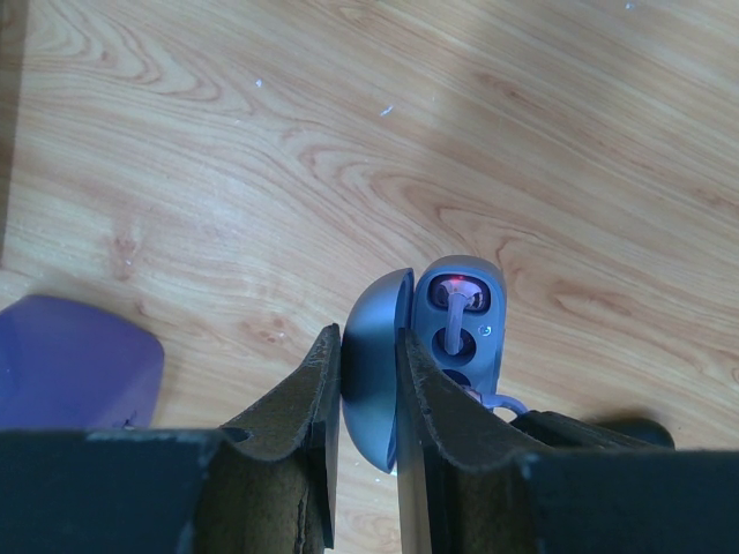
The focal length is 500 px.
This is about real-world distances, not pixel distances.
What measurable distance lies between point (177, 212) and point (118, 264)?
46 mm

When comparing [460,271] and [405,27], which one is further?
[405,27]

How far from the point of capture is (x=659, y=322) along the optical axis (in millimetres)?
287

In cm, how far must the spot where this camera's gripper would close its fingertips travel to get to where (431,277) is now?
2.6

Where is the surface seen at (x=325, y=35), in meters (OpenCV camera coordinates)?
(-0.021, -0.116, 0.241)

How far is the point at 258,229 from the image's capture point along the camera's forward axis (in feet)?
0.881

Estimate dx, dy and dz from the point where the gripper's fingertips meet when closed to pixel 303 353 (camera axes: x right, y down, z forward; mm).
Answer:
(-39, 26, 141)

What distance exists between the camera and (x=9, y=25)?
238mm

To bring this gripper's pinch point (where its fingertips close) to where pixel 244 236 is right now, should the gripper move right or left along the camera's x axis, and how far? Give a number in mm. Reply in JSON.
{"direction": "left", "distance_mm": 68}

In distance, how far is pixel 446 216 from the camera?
0.267m

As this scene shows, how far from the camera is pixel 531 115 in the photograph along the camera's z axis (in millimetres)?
252

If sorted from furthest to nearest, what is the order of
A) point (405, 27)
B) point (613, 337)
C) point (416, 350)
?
1. point (613, 337)
2. point (405, 27)
3. point (416, 350)

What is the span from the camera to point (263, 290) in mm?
279

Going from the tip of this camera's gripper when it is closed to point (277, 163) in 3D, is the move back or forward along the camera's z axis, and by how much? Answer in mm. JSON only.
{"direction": "forward", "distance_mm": 109}

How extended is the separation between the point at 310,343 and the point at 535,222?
0.143m

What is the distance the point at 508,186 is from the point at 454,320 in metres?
0.146

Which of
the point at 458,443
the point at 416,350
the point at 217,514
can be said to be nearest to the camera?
the point at 217,514

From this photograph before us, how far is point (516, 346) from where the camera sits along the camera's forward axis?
0.955 ft

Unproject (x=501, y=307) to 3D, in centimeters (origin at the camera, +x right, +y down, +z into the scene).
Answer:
(3.7, 0.9, 14.1)

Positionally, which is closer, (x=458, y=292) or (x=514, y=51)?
(x=458, y=292)

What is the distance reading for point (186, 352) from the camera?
29.0 centimetres

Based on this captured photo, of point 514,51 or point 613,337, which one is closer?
point 514,51

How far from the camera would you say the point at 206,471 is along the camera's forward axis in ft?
0.106

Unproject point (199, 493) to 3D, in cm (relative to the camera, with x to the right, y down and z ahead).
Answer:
(-1.1, 1.4, 3.1)

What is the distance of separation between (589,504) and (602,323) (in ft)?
0.929

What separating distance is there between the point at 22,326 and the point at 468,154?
243 millimetres

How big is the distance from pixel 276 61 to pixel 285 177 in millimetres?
56
